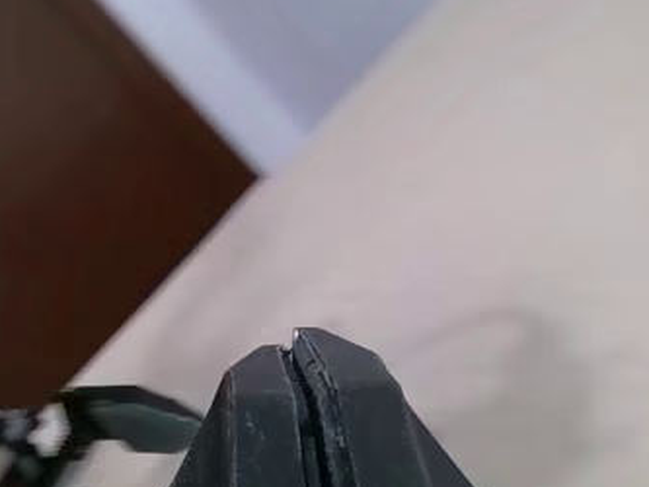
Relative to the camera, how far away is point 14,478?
0.264m

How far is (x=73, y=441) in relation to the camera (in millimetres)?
288

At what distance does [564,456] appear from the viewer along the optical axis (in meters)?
0.262

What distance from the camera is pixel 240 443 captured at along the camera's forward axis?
0.229 feet

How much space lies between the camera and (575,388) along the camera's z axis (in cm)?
28.0

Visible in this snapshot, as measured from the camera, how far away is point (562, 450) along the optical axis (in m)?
0.263

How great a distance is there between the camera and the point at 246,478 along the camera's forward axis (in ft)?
0.217

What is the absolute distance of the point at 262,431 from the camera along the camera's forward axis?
72 mm
